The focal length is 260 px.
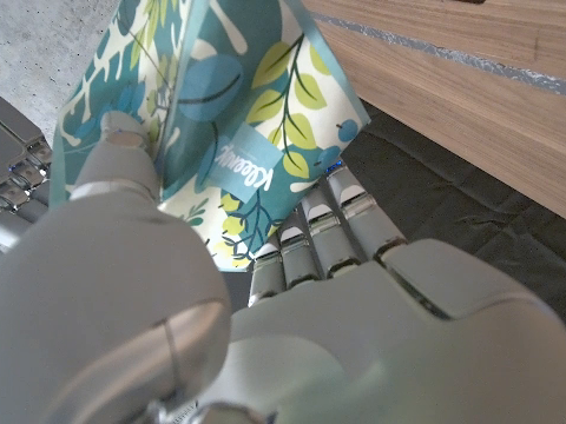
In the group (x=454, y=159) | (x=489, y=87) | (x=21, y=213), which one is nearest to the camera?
(x=21, y=213)

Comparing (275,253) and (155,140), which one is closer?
(155,140)

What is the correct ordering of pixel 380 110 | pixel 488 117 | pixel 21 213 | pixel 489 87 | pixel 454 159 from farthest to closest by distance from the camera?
pixel 380 110
pixel 454 159
pixel 488 117
pixel 489 87
pixel 21 213

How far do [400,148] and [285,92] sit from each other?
589 mm

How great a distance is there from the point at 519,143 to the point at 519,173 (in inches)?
3.13

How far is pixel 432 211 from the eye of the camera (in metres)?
0.515

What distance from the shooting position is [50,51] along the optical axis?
2.201 feet

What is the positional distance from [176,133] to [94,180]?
3.1cm

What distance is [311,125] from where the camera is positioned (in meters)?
0.096

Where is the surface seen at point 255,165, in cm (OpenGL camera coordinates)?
(-1.0, 1.6, -10.3)

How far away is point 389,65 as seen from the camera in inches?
18.02

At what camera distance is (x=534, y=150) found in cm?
32.4

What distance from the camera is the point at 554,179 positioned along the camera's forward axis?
0.335 meters

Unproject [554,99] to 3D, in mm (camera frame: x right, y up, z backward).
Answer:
(267, 102, -247)

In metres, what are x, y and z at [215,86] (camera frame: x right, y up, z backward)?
(-0.021, 0.037, -0.086)

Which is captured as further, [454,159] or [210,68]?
[454,159]

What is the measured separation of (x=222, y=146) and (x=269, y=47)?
34 millimetres

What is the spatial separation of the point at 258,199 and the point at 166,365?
0.073m

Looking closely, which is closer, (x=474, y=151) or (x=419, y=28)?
(x=419, y=28)

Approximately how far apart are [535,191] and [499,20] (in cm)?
28.5

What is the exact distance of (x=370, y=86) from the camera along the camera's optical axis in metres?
0.606

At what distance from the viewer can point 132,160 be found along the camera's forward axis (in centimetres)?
7.9

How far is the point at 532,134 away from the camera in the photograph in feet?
1.004
